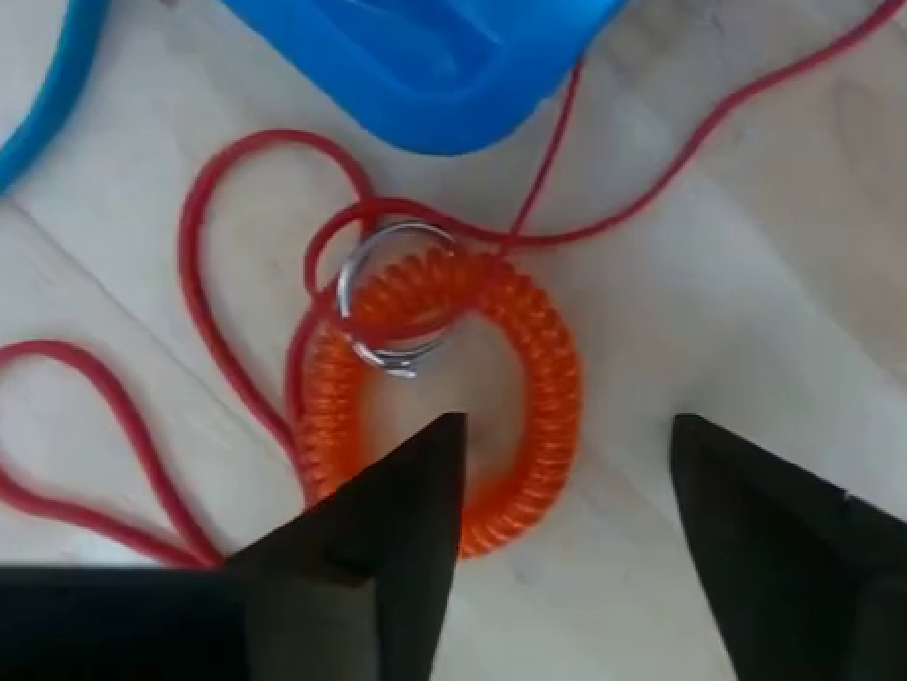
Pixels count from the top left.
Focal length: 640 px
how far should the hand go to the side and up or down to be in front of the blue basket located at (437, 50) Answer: 0.016 m to the left and 0.058 m up, then it's aligned.
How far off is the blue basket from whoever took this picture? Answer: About 0.045 m.
